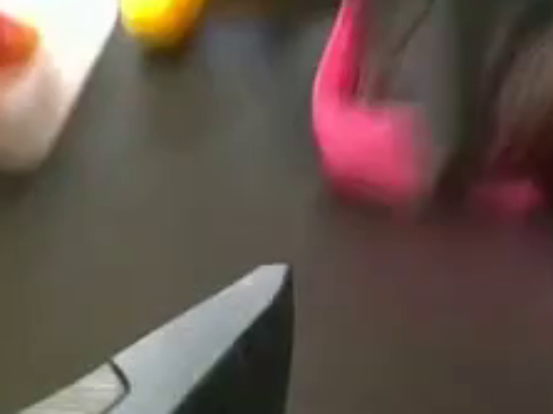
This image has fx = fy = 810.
[request] Compare the depth of the point at 522,157 and the point at 152,348; which is closer to the camera?
[reply] the point at 152,348
[request] Work out which of the point at 291,152 and the point at 479,140 is closer to the camera.
[reply] the point at 479,140
[request] So how far away from us is the point at 350,330 in this picture? Round it.
[reply] roughly 17 inches
[request] Estimate depth: the point at 38,107. Round it.
[reply] roughly 19 inches
[request] Is the point at 519,281 less than 40 inches away from where the picture was taken? Return a boolean.
[reply] true
[request] For the log: distance between the point at 291,152 and the point at 522,157? Round it.
[reply] roughly 6 inches
